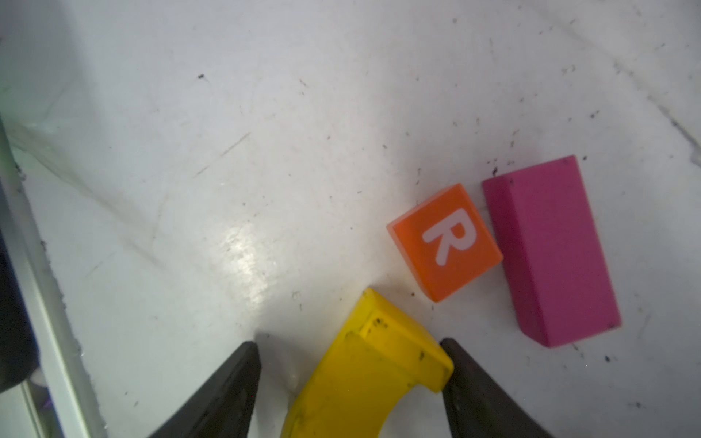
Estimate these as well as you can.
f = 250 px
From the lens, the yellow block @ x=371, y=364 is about 8 cm away.
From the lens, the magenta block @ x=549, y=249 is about 9 cm away.
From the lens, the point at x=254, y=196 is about 10 cm away.
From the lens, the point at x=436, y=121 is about 10 cm away.
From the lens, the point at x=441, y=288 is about 9 cm away.
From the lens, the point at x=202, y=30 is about 10 cm away.
